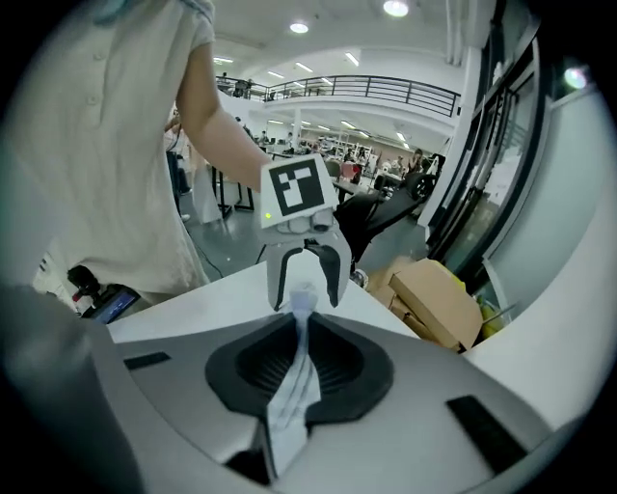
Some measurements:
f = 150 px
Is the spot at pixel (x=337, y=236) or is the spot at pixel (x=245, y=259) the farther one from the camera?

spot at pixel (x=245, y=259)

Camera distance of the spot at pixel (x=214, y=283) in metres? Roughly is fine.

0.31

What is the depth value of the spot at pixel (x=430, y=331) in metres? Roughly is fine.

0.27

